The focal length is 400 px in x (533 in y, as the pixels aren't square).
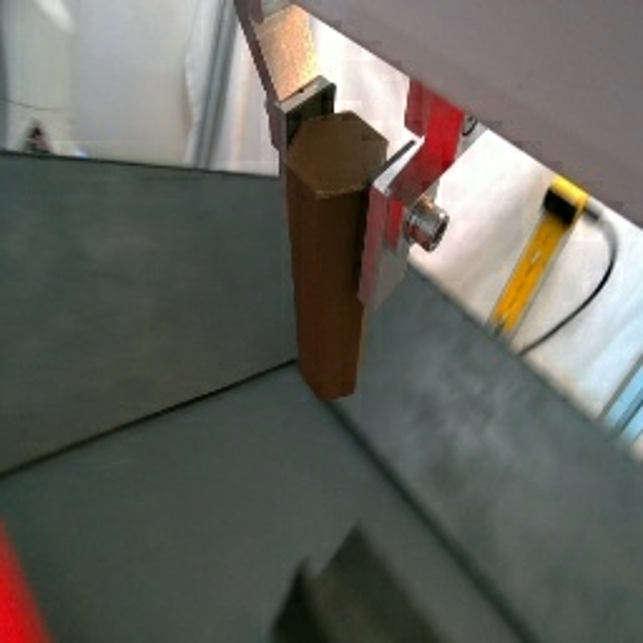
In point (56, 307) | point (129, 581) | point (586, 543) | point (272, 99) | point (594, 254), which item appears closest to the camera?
point (272, 99)

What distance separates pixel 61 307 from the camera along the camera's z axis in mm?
368

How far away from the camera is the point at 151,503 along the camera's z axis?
367 millimetres

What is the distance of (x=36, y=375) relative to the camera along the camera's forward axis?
350mm

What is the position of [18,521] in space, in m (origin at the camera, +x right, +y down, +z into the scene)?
(-0.238, 0.119, 0.315)

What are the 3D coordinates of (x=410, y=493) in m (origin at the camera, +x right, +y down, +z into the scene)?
(0.121, 0.158, 0.489)

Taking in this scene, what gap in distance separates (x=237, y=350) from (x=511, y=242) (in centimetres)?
42.5

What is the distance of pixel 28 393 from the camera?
345 millimetres

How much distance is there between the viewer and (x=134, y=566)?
12.78 inches

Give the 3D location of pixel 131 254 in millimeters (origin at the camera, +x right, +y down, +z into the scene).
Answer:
(-195, -56, 421)

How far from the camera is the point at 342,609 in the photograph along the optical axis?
1.185ft

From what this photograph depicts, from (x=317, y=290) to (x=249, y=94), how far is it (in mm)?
854

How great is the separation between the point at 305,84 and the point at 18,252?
33.8 centimetres

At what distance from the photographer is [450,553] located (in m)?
0.46

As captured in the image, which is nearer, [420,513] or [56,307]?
[56,307]

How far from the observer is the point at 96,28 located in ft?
2.60

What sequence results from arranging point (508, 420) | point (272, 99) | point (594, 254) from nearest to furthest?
point (272, 99), point (508, 420), point (594, 254)

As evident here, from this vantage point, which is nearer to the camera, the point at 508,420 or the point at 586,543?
the point at 586,543

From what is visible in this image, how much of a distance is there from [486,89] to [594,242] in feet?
1.91

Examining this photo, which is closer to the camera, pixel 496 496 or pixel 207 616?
pixel 207 616

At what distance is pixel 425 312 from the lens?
568mm

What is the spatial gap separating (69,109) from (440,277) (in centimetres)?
57.9

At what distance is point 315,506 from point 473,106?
404mm
